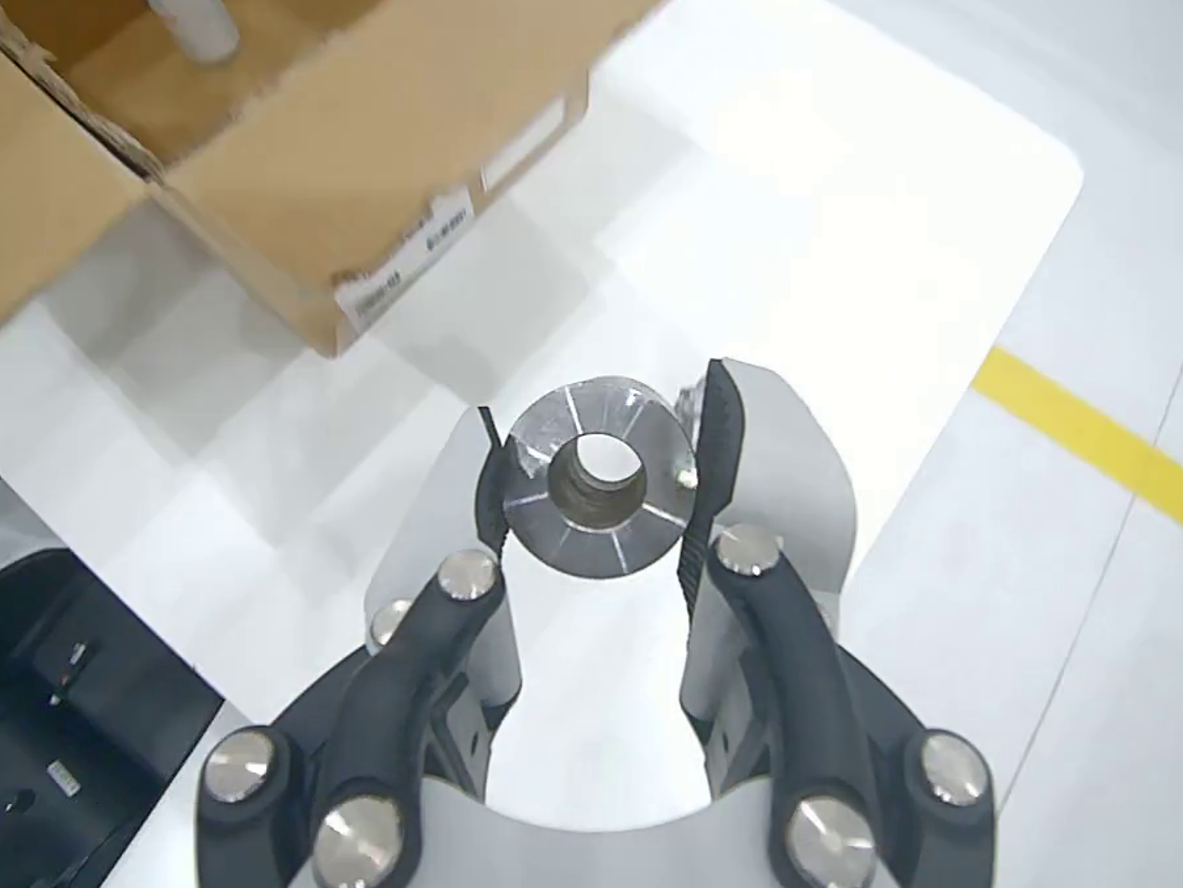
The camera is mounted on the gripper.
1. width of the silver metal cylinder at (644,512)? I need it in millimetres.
Roughly 34 millimetres.
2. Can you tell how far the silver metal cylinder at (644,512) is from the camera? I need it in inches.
Roughly 4.4 inches.
